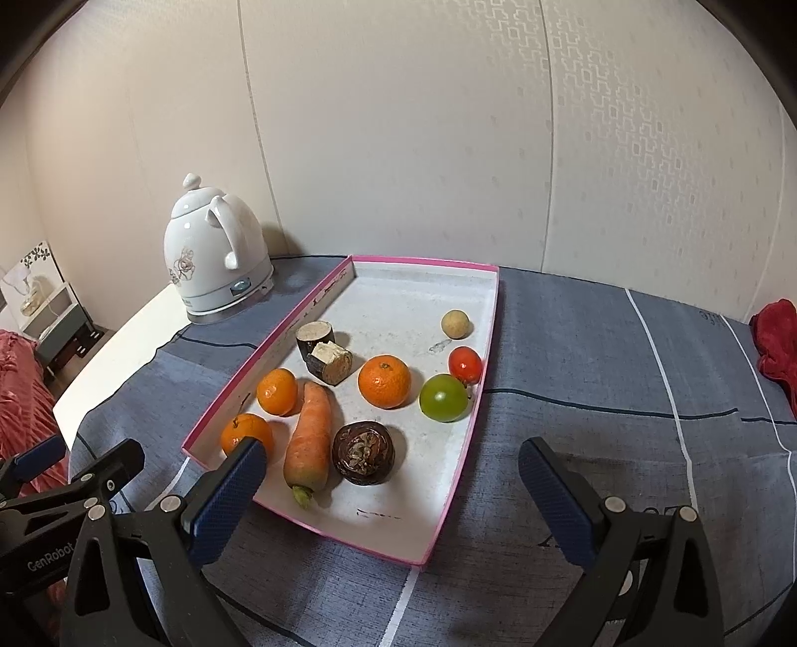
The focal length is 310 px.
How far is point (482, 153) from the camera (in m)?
0.286
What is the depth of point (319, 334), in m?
0.265
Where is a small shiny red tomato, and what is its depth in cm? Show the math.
Pixel: (463, 360)
Edge pixels: (450, 353), (480, 375)
Apparent size = √((480 - 450)² + (375 - 353)²) = 37 px
Actual size ≈ 2.9 cm
Distance = focal length · actual size / apparent size = 310 · 2.9 / 37 = 24.3 cm
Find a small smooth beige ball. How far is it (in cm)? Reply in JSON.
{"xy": [455, 324], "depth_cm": 26.7}
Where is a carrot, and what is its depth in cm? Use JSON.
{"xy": [305, 470], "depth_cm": 16.5}
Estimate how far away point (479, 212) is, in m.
0.336
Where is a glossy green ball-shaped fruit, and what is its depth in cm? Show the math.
Pixel: (444, 396)
Edge pixels: (424, 383), (461, 413)
Apparent size = √((461 - 424)² + (413 - 383)²) = 48 px
Actual size ≈ 3.3 cm
Distance = focal length · actual size / apparent size = 310 · 3.3 / 48 = 21.3 cm
